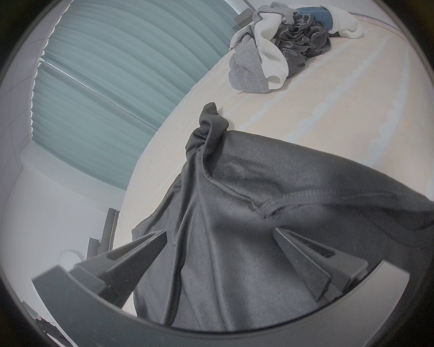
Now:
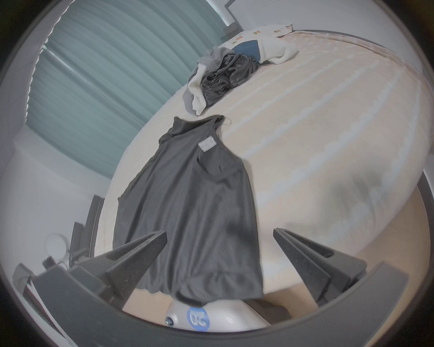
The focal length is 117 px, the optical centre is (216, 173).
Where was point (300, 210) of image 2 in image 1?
out of view
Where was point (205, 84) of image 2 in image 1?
[283, 39]
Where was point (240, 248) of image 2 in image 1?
out of view
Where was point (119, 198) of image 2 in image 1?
[132, 230]
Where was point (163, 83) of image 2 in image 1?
[174, 81]
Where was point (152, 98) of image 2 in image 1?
[164, 99]
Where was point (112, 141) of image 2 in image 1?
[124, 150]
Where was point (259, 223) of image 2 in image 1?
out of view
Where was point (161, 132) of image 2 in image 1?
[187, 129]
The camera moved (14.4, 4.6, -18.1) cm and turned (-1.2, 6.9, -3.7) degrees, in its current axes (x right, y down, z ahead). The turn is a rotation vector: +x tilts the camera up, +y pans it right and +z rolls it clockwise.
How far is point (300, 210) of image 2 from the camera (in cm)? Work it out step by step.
Match in image 1: out of view, so can't triangulate
Estimated depth ≈ 10.7 cm
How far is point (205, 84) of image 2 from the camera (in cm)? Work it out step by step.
Match in image 1: (283, 39)
Lens distortion: too large to triangulate
Estimated depth ≈ 29.4 cm
